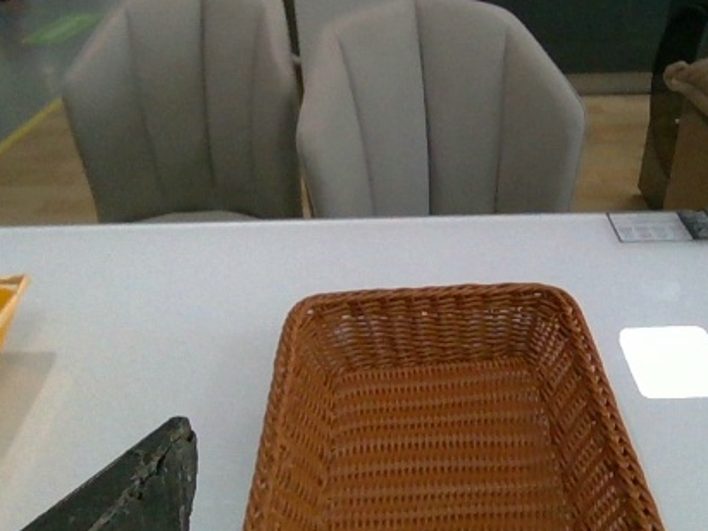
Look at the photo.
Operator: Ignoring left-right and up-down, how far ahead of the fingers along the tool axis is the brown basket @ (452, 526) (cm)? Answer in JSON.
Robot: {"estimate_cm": 24.6}
